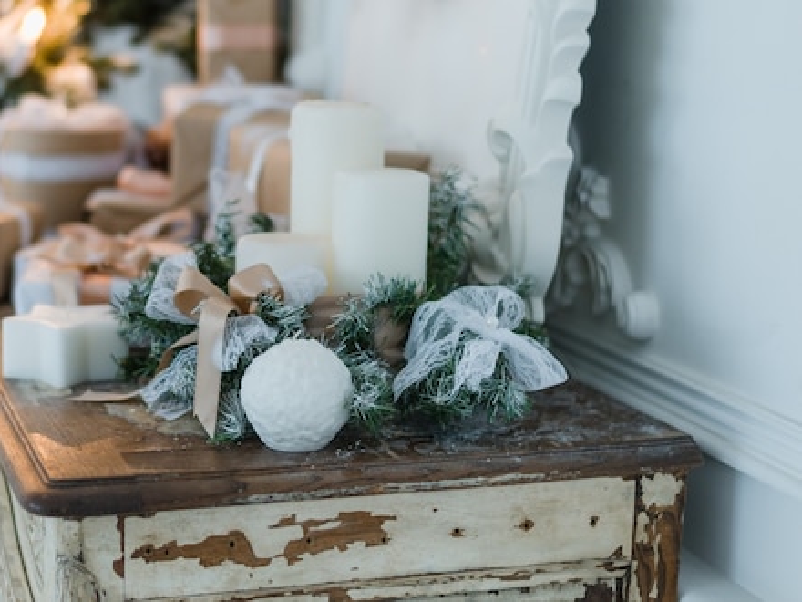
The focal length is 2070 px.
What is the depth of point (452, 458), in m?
1.444
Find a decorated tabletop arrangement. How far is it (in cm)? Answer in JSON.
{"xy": [345, 318], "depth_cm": 149.9}
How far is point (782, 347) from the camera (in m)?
1.476
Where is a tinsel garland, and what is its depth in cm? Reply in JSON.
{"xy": [347, 332], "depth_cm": 150.0}
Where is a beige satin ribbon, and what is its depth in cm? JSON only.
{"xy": [214, 327], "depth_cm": 147.9}
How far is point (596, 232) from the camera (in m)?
1.679
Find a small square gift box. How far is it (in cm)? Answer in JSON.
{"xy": [93, 261], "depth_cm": 186.1}
